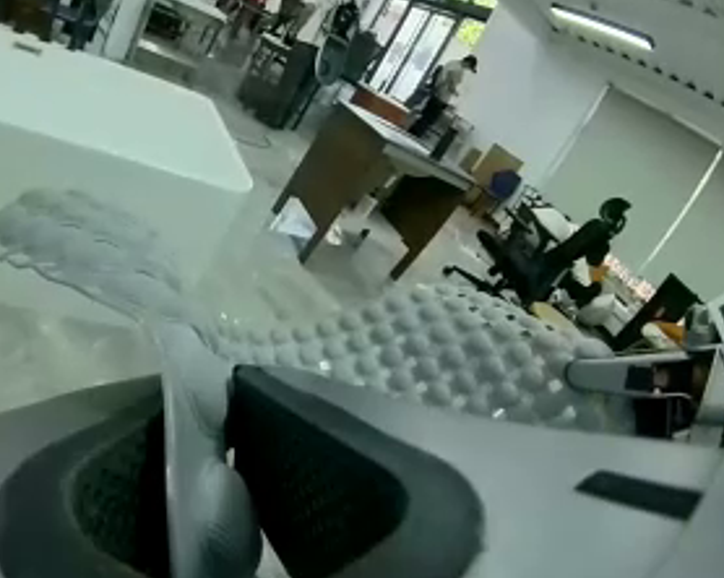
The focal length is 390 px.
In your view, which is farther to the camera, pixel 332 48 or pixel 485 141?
pixel 485 141

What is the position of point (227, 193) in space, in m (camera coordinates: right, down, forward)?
(-0.320, -0.226, 0.902)

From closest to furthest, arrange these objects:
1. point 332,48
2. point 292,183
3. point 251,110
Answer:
1. point 292,183
2. point 332,48
3. point 251,110

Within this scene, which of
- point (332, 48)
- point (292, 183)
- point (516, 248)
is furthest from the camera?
point (332, 48)

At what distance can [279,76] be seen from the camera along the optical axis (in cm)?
338.6

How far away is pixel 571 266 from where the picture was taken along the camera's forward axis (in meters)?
2.754

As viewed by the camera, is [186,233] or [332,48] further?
[332,48]

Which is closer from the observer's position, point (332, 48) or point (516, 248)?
point (516, 248)

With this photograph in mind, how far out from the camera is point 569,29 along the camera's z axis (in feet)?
15.998

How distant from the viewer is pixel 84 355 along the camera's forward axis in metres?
0.912

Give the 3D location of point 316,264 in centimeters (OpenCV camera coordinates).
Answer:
(-23.5, -12.6, 211.2)

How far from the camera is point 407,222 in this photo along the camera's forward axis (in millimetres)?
2514

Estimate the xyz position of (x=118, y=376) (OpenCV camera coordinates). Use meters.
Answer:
(-0.632, 0.273, 0.953)

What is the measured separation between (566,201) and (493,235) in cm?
340.7

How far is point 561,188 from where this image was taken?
556.4cm

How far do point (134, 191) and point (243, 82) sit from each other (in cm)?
358.9

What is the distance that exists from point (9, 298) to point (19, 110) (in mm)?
557

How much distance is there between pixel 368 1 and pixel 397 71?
1209 millimetres

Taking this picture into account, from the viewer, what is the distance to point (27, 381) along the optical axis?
75.0 centimetres

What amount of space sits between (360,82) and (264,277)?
141.50 inches

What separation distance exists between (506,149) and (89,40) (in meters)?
5.558

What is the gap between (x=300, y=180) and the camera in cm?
208.1

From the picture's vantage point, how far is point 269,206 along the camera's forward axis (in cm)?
227.5
